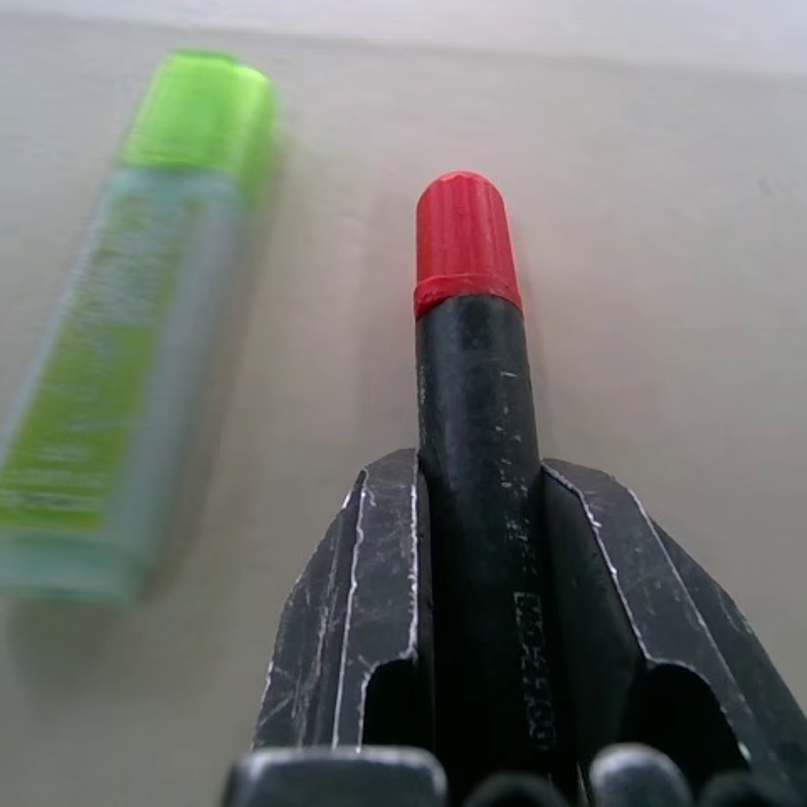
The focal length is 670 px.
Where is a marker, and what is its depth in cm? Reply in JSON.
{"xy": [68, 522], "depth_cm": 8.4}
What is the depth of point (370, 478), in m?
0.084
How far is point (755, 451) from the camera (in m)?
0.114
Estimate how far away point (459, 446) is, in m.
0.090
